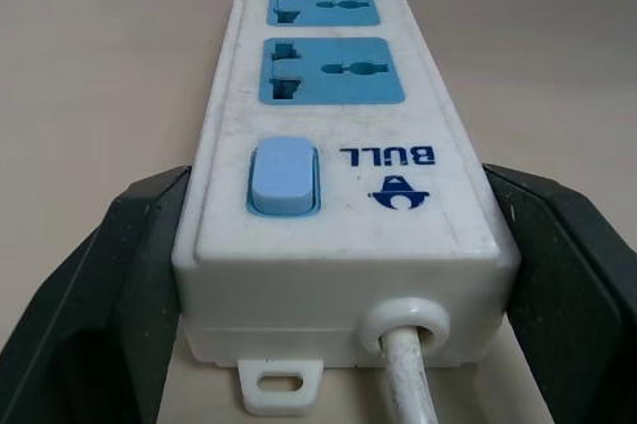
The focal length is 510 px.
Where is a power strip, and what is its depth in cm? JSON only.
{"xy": [339, 134], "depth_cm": 10.4}
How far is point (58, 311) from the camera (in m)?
0.063
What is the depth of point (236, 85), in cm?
12.2
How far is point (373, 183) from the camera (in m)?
0.092
